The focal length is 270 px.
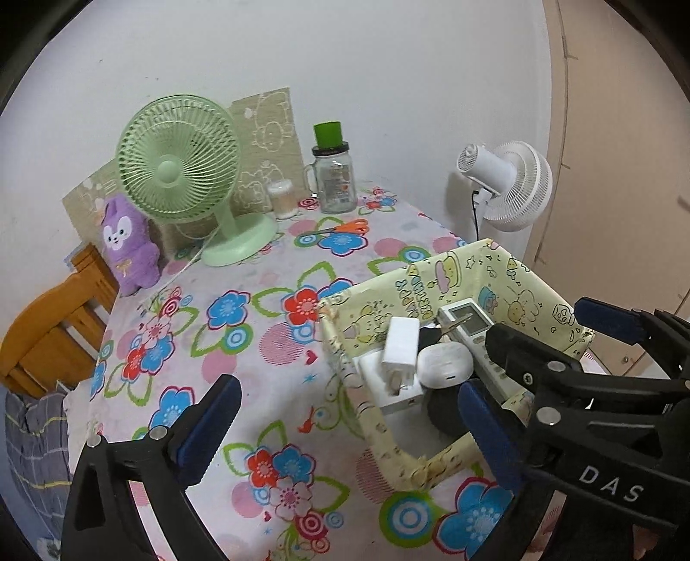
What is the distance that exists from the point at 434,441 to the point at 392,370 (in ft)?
0.267

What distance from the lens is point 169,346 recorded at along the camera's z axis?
13.05 inches

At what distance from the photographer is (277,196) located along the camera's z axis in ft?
1.678

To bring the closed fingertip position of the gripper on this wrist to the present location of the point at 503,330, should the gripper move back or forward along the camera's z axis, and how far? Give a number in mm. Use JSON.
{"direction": "back", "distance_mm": 30}

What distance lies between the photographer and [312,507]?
7.05 inches

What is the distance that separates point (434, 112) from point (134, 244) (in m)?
0.812

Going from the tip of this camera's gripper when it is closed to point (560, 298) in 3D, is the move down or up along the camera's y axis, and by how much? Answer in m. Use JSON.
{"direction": "up", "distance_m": 0.038}

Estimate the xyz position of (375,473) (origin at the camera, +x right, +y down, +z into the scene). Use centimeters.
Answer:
(2.4, 15.0, 19.7)

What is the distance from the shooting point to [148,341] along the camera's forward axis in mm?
343

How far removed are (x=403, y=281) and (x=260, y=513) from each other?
253 mm

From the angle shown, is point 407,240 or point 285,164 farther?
point 285,164

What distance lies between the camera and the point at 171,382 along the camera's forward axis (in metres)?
0.286

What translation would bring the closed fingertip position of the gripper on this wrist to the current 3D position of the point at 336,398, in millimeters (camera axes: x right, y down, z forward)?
(-12, 63, 124)

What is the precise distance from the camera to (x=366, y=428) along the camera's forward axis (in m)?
0.141

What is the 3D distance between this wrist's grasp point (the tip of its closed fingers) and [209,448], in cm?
7.6

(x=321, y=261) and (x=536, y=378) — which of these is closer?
(x=536, y=378)

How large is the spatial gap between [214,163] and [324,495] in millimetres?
416

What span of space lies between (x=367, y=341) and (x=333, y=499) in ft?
0.508

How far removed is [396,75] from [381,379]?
0.684m

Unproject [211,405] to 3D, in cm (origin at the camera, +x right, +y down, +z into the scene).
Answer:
(-5.1, 3.9, 8.4)

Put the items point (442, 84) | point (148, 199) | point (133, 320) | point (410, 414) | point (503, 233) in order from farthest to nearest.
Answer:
point (503, 233), point (442, 84), point (133, 320), point (148, 199), point (410, 414)

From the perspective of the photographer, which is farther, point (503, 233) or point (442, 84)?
point (503, 233)

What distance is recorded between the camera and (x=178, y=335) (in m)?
0.344

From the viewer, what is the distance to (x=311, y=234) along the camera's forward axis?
48.0 cm

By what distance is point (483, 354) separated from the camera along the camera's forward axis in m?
0.217

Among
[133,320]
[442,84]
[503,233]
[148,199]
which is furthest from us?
[503,233]

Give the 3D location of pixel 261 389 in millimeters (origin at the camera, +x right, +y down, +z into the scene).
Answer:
(-95, 96, 271)
